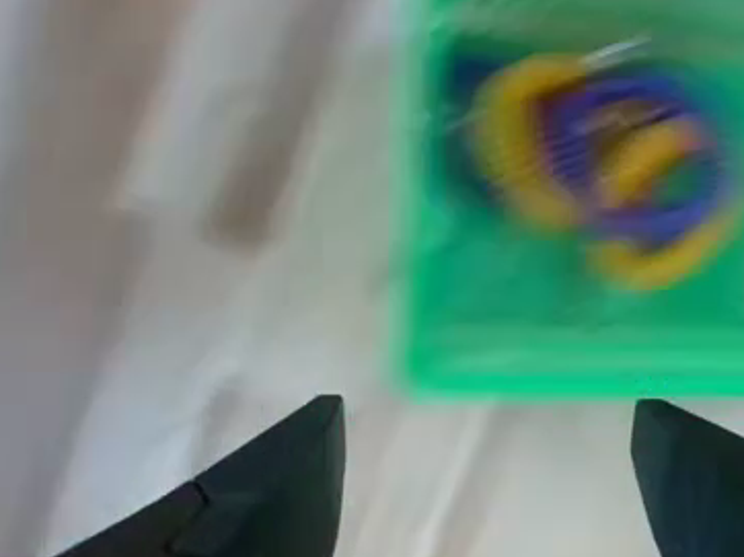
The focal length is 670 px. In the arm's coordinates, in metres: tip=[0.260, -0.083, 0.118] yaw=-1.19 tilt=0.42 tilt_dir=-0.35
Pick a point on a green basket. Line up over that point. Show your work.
Green basket: pixel (666, 190)
Going straight down, the gripper lands at: (406, 392)
Offset right in the image ≈ 0.083 m
Offset up in the image ≈ 0.054 m
Image right, in the arm's axes = (cos(yaw), sin(yaw)) = (cos(-1.19), sin(-1.19)) = (0.372, -0.928)
Image up, in the arm's axes = (-sin(yaw), cos(yaw)) = (0.928, 0.372)
Move = offset right * image right + offset up * image up = 0.083 * (0.372, -0.928) + 0.054 * (0.928, 0.372) = (0.081, -0.057) m
Goal = tip + move = (0.260, -0.083) + (0.081, -0.057) = (0.341, -0.140) m
Distance to move = sqrt(0.081^2 + (-0.057)^2) = 0.099 m
Lined up to begin with (within 0.02 m)? 0.099 >= 0.02, so no
